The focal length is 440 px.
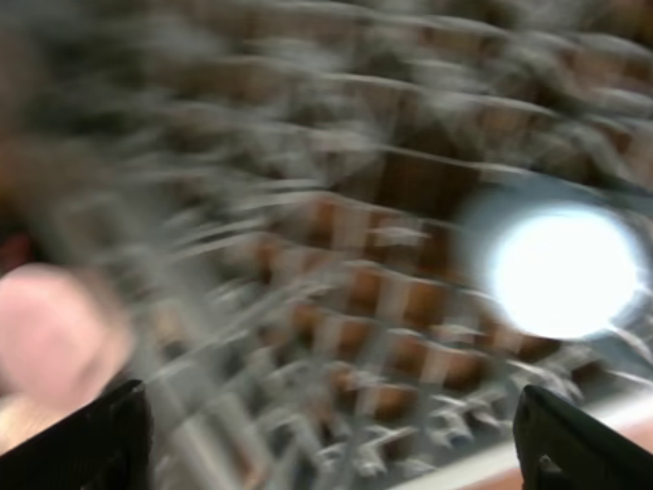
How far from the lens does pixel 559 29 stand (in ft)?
0.78

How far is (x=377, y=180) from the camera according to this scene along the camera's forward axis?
11.13 inches

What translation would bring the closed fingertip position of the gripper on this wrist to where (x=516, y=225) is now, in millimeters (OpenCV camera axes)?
(108, -46, 156)

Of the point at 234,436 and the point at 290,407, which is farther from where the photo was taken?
the point at 290,407

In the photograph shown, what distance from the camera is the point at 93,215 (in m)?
0.30

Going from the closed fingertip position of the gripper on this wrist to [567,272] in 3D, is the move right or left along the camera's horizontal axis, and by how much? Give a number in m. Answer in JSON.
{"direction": "right", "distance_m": 0.134}

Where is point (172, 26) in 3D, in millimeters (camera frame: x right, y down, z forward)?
(-106, -149, 299)

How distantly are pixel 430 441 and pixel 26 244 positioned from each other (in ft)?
1.21

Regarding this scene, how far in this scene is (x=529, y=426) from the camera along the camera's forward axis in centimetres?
8.7

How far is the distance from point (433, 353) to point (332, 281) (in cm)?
8.1

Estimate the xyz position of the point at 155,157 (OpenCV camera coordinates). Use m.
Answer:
(-0.125, -0.064, 0.322)

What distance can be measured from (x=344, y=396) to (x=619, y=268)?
19.1 centimetres

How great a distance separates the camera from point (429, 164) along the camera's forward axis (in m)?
0.27

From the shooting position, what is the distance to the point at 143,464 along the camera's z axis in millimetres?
94

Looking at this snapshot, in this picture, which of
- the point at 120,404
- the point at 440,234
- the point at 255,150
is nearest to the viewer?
the point at 120,404

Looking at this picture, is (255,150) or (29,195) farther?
(29,195)

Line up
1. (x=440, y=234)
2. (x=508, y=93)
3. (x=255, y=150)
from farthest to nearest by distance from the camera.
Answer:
1. (x=255, y=150)
2. (x=440, y=234)
3. (x=508, y=93)

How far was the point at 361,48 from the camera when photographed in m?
0.27

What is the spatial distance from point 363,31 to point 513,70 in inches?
3.56

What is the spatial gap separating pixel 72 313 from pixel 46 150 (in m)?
0.14

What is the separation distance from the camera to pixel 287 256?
1.013ft

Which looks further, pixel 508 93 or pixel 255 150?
pixel 255 150

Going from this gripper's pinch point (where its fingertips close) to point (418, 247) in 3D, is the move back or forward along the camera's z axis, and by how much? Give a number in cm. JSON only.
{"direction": "forward", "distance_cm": 18.6}

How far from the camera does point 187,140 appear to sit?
0.31 metres

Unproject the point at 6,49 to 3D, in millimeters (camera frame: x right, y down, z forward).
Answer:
(-266, -162, 362)

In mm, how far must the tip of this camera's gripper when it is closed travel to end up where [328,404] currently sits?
239

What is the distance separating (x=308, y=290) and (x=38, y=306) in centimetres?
24.9
